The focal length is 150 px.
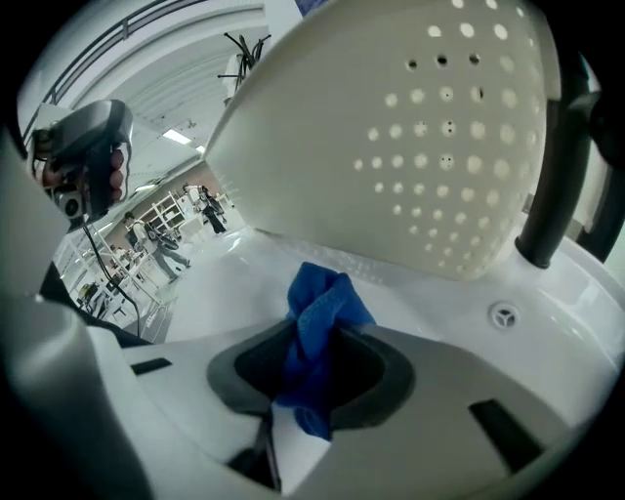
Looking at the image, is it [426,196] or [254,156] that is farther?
[254,156]

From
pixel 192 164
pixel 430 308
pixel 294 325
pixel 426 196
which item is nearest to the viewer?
pixel 426 196

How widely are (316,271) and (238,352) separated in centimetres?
7.4

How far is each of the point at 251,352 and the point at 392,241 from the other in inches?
4.02

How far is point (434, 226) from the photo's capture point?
0.063 meters

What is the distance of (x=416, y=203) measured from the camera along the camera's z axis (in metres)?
0.063

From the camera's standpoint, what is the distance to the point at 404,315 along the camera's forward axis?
0.542 feet

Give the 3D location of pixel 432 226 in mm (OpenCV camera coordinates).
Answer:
(63, -11, 64)

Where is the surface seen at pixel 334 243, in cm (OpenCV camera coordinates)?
(2.0, -0.3, 12.8)

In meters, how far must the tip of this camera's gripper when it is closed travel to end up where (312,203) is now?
0.088

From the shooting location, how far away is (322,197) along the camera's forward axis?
10.1 cm

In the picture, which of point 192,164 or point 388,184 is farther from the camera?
point 192,164

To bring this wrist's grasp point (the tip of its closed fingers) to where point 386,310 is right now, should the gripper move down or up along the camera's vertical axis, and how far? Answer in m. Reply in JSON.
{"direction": "down", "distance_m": 0.034}

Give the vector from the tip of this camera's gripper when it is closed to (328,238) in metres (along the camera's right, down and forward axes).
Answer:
(0.022, -0.061, 0.023)

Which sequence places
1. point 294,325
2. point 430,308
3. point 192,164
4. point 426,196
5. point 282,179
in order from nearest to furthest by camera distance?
1. point 426,196
2. point 294,325
3. point 282,179
4. point 430,308
5. point 192,164

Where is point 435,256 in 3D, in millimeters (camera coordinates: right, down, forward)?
(72, 5, 71)

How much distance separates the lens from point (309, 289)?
10.8cm

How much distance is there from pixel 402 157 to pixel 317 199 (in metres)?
0.063

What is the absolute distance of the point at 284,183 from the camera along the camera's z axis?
115 millimetres

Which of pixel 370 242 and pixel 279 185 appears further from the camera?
pixel 279 185

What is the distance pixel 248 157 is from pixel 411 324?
26.8 centimetres

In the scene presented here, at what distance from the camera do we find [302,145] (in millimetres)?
79

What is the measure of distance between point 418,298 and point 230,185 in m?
0.295

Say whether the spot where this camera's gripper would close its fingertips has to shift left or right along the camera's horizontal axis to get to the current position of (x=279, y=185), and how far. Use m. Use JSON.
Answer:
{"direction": "left", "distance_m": 0.021}

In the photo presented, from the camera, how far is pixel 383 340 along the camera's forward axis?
6.6 centimetres

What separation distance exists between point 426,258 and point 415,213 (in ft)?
0.100

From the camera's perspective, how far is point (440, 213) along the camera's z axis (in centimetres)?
5.5
